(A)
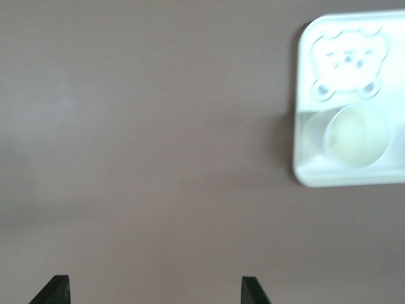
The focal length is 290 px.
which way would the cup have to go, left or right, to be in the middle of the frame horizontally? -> left
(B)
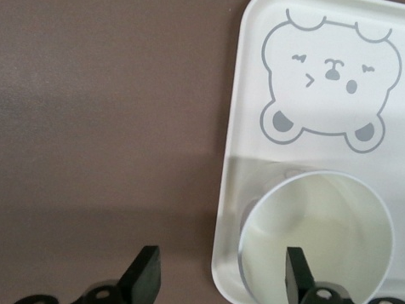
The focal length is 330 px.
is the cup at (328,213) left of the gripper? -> no
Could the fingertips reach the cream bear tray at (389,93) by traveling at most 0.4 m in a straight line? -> yes
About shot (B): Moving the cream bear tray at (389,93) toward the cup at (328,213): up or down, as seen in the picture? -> down
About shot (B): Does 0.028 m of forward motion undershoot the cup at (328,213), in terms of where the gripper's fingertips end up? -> yes
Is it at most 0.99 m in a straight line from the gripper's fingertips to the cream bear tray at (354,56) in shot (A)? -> yes
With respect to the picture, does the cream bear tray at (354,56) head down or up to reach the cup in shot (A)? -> down
